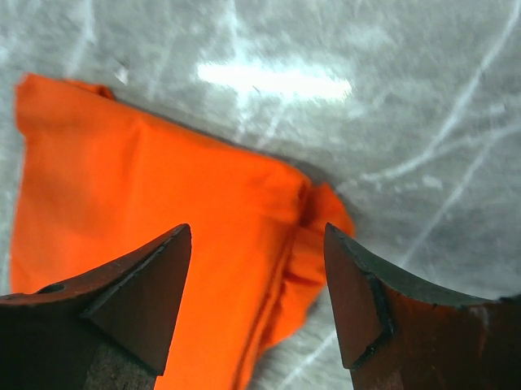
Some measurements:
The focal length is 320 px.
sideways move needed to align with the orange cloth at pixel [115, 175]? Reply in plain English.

The off-center distance of the orange cloth at pixel [115, 175] from the gripper centerline is 3.7 inches left.

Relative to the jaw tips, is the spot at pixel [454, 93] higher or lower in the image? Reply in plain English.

In the image, the spot at pixel [454, 93] appears higher than the jaw tips.

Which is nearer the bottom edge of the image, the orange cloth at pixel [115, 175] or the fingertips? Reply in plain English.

The fingertips are nearer the bottom of the image than the orange cloth at pixel [115, 175].

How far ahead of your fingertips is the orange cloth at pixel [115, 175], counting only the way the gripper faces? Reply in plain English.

The forward distance from the fingertips along the gripper's axis to the orange cloth at pixel [115, 175] is 2.3 inches.

